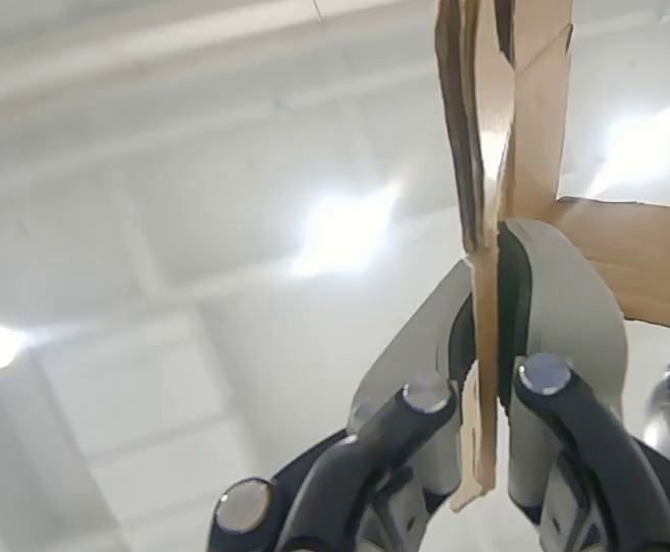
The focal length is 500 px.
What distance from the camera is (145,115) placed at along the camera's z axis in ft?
13.370

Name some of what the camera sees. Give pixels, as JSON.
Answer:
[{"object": "carton", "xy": [508, 95]}]

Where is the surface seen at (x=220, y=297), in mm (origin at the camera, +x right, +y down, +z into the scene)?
(-848, 167, 4222)

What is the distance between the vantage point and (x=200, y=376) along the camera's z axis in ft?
14.044

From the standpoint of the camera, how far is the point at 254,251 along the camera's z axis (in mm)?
4148

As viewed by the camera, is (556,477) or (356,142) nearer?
(556,477)

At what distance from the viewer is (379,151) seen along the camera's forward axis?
3.916 meters

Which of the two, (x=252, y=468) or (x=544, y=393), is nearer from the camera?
(x=544, y=393)

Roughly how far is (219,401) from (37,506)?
5.420 feet

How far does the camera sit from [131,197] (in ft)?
13.696

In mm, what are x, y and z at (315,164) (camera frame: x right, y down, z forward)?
(-115, -866, 3996)

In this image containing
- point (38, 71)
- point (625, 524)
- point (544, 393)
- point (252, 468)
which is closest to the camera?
point (625, 524)

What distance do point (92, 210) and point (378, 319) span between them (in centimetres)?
231.8

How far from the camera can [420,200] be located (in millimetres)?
3921

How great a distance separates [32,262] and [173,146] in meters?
1.374

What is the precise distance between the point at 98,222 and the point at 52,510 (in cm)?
230.6

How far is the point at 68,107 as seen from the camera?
162.49 inches

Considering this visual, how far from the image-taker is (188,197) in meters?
4.140
